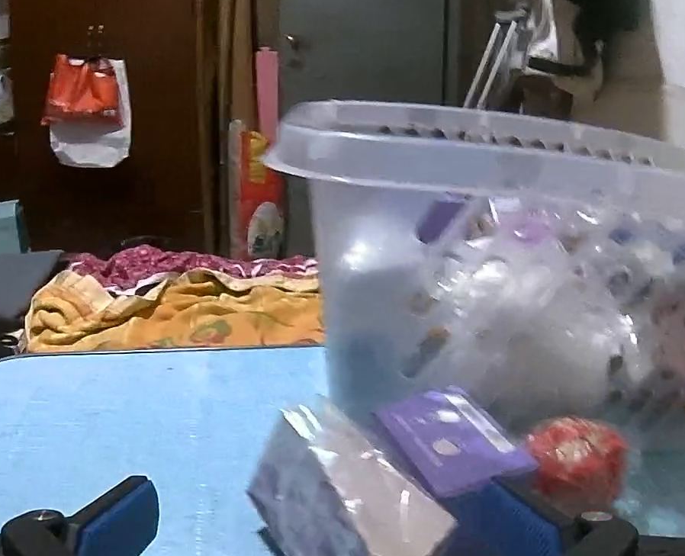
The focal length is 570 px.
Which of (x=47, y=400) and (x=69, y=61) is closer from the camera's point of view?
(x=47, y=400)

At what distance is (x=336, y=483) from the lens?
14.5 centimetres

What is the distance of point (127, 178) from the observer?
213.2cm

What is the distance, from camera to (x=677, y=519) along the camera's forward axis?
19.1 centimetres

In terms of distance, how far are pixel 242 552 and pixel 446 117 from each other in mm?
270

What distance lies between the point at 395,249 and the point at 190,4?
6.958 feet

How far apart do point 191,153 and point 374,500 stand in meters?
2.162

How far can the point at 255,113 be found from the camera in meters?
2.449

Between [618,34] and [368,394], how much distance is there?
51.06 inches

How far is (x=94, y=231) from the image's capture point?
2.169 metres

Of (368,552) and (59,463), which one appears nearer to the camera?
(368,552)

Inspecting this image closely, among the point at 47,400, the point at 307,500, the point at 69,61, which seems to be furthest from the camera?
the point at 69,61

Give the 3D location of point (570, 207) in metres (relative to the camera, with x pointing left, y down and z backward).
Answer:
(-0.077, -0.025, -0.181)

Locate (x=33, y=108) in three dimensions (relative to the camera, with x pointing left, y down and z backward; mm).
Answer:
(1216, -718, -1967)

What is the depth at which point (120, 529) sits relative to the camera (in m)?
0.109

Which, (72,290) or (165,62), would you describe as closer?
(72,290)

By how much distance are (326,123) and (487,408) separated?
0.598 feet

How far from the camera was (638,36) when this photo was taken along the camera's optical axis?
3.545ft

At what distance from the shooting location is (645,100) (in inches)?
43.15

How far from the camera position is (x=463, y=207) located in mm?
183

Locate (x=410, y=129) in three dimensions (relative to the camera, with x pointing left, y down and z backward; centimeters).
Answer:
(-4.2, -9.2, -33.9)

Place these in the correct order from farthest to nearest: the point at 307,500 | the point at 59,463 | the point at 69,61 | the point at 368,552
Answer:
1. the point at 69,61
2. the point at 59,463
3. the point at 307,500
4. the point at 368,552

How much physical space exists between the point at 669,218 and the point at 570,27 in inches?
45.85
